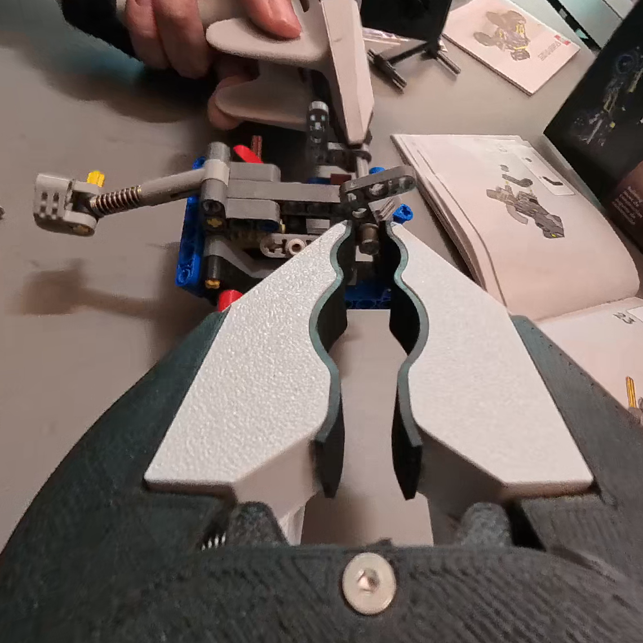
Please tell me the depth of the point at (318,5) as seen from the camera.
roughly 16.6 centimetres

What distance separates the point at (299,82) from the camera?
roughly 19.6 centimetres

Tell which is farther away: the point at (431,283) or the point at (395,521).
the point at (395,521)

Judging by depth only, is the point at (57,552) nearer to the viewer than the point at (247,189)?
yes

